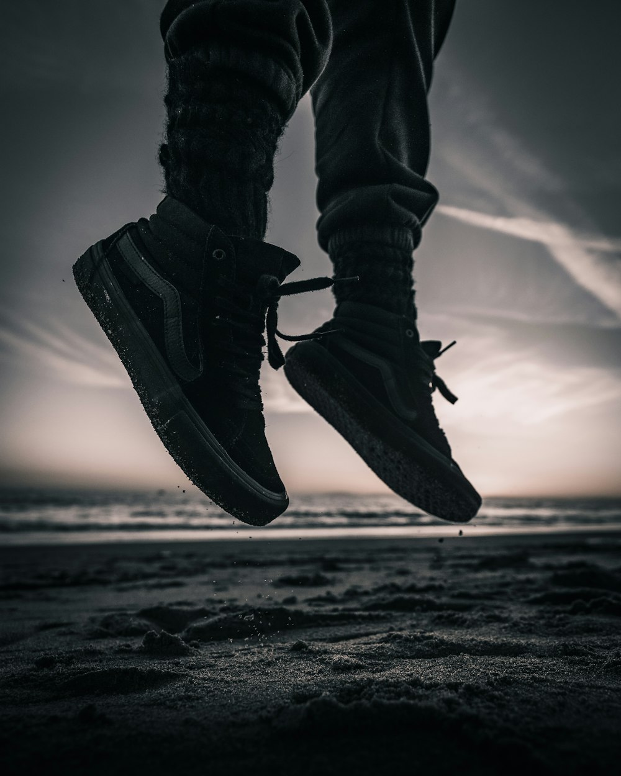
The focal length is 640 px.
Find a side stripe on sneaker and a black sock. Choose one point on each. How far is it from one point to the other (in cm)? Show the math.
Side stripe on sneaker: at (168, 310), depth ≈ 56.9 cm
Black sock: at (220, 143), depth ≈ 53.7 cm
Difference in the image plane ≈ 14.3 cm
Depth difference = 56.9 - 53.7 = 3.2 cm
Straight-line distance = √(difference in the image plane² + depth difference²) = √(14.3² + 3.2²) = 14.7 cm
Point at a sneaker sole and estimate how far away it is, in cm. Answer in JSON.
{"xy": [171, 401], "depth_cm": 54.5}
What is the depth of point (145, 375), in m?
0.557
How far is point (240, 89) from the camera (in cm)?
52.8
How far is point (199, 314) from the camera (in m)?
0.567
